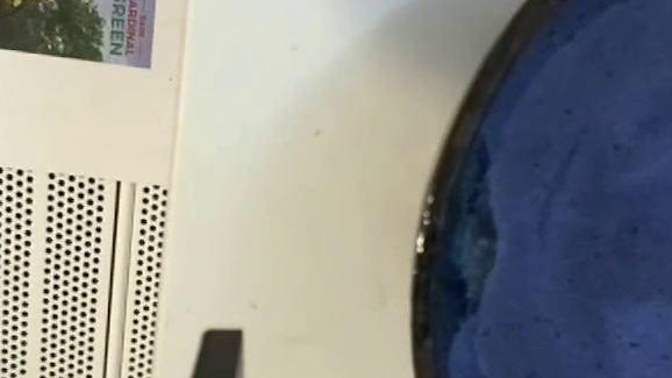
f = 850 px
Q1. Which has more distance from the camera: pixel column 336, row 312 or pixel column 83, row 344?
A1. pixel column 83, row 344

Q2. Need to know the nearer one: pixel column 281, row 349 or pixel column 12, row 330.
A2. pixel column 281, row 349

Q3. Could you estimate how far pixel column 44, row 258 is from the camera?
A3. 0.378 meters

Q4. How far is it from pixel column 44, row 258 over to pixel column 95, row 118?
A4. 0.068 meters

